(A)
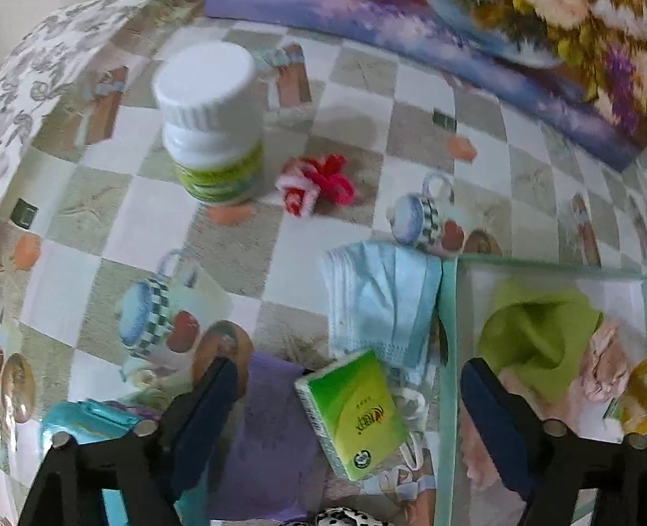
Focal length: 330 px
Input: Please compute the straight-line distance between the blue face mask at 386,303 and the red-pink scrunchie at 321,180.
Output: Going straight from the blue face mask at 386,303 to the red-pink scrunchie at 321,180 covers 90 millimetres.
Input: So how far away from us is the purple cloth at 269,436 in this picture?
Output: Along the camera's viewing axis, the purple cloth at 269,436 is 156 millimetres out.
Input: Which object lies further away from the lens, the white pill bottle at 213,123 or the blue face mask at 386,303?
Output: Ranking the white pill bottle at 213,123 and the blue face mask at 386,303 by depth, the farther comes out as the blue face mask.
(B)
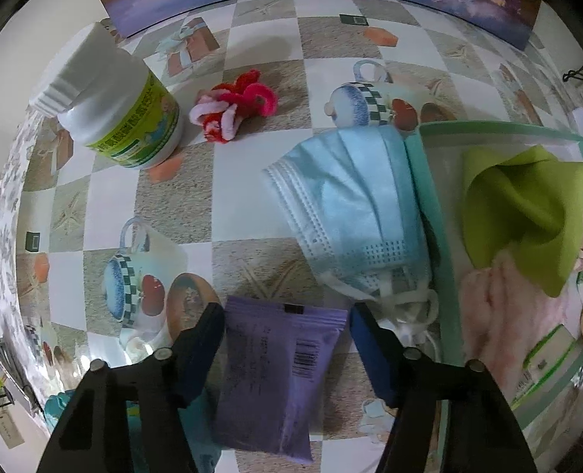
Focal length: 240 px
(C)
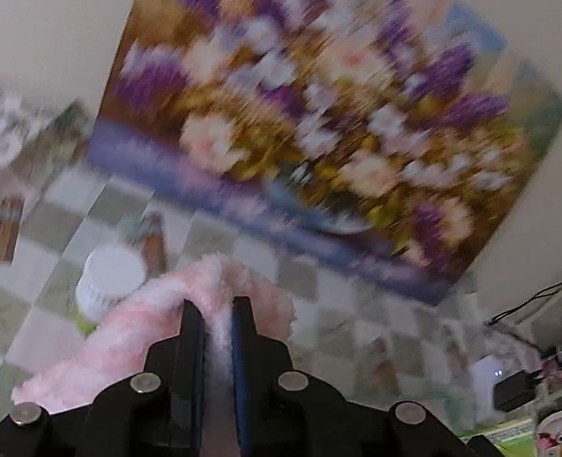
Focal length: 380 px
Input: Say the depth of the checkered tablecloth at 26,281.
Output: The camera sees the checkered tablecloth at 26,281 at a depth of 321 millimetres.
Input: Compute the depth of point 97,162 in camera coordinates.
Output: The distance between the lens and point 97,162 is 461 millimetres.
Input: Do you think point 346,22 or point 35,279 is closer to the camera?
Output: Of point 346,22 and point 35,279, the shallower in depth is point 35,279.
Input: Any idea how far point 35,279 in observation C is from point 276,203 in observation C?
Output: As the crow flies, point 35,279 in observation C to point 276,203 in observation C is 309 millimetres.
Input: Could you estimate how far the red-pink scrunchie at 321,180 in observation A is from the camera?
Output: The red-pink scrunchie at 321,180 in observation A is at a depth of 210 millimetres.
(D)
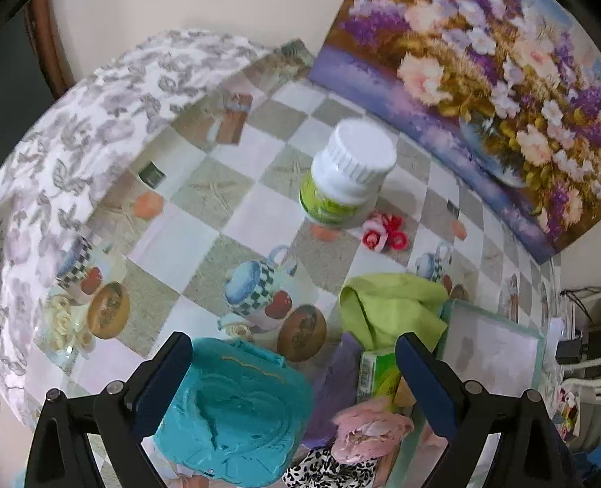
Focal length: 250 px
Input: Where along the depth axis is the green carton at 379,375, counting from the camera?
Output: Measured from the camera, the green carton at 379,375 is 172 millimetres away.
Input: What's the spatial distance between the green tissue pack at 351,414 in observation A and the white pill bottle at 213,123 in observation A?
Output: Going straight from the green tissue pack at 351,414 in observation A to the white pill bottle at 213,123 in observation A covers 159 millimetres.
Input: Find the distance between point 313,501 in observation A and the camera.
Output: The estimated depth of point 313,501 in observation A from the camera is 168 millimetres.
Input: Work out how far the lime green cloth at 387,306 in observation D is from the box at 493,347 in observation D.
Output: Between the lime green cloth at 387,306 in observation D and the box at 493,347 in observation D, the distance is 217 millimetres.
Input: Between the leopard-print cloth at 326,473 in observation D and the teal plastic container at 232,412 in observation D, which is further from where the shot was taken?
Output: Of the teal plastic container at 232,412 in observation D and the leopard-print cloth at 326,473 in observation D, the one sitting further away is the leopard-print cloth.
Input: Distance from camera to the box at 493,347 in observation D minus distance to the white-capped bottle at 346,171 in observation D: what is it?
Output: Relative to the camera, the box at 493,347 in observation D is deeper than the white-capped bottle at 346,171 in observation D by 82 millimetres.
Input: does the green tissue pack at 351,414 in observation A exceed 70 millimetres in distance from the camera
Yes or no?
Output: Yes
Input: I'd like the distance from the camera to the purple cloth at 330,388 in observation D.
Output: The purple cloth at 330,388 in observation D is at a depth of 171 millimetres.
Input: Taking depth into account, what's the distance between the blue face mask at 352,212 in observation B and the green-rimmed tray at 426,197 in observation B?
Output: Measured point to point, the blue face mask at 352,212 in observation B and the green-rimmed tray at 426,197 in observation B are 39 millimetres apart.
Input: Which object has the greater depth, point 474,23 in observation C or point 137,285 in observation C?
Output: Of point 474,23 in observation C and point 137,285 in observation C, the more distant from the viewpoint is point 474,23 in observation C.
